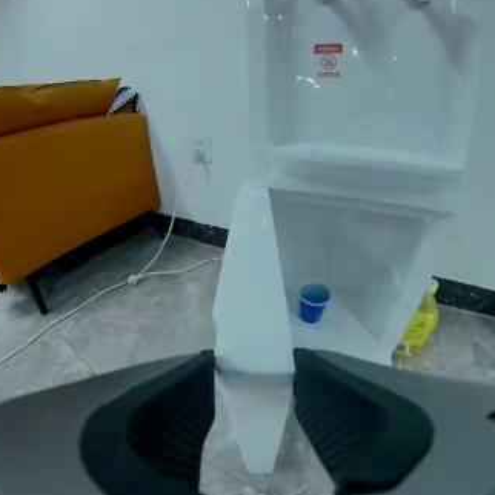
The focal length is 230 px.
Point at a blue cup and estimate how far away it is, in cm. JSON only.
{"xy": [315, 297], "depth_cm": 48.3}
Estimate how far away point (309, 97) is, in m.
0.269
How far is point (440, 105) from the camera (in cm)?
21.0
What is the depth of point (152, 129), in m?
0.812
